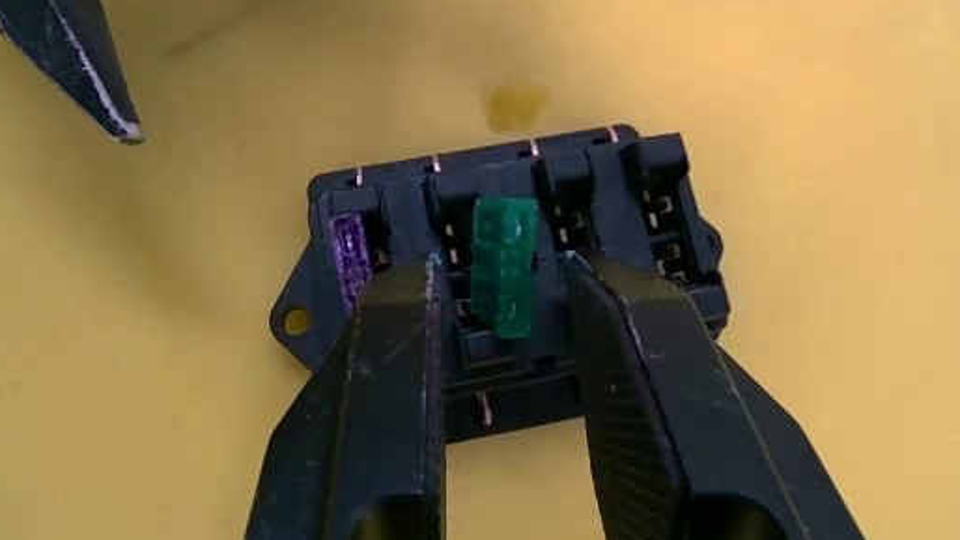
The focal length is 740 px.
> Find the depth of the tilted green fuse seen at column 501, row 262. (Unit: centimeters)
10.9 cm.
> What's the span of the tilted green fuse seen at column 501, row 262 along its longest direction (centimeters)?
2.1 cm.
